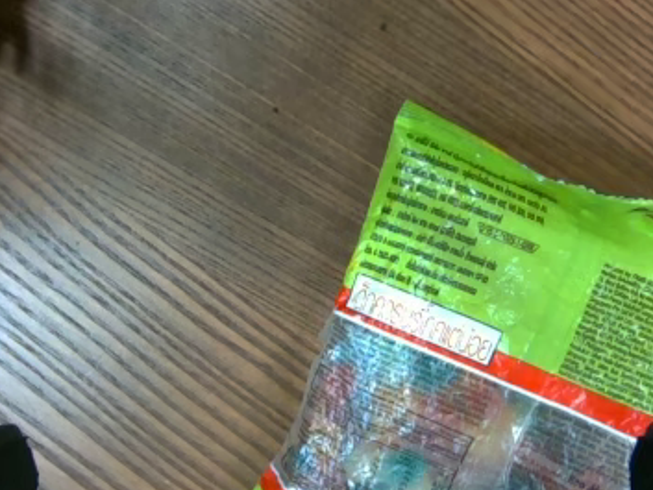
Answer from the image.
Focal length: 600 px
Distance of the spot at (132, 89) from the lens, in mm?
From the lens, the spot at (132, 89) is about 209mm away.
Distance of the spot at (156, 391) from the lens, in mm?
From the lens, the spot at (156, 391) is about 227mm away.
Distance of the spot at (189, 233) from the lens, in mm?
From the lens, the spot at (189, 233) is about 216mm away.
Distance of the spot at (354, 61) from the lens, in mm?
From the lens, the spot at (354, 61) is about 203mm away.
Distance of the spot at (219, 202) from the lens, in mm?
From the lens, the spot at (219, 202) is about 214mm away.
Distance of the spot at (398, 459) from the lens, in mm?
From the lens, the spot at (398, 459) is about 198mm away.
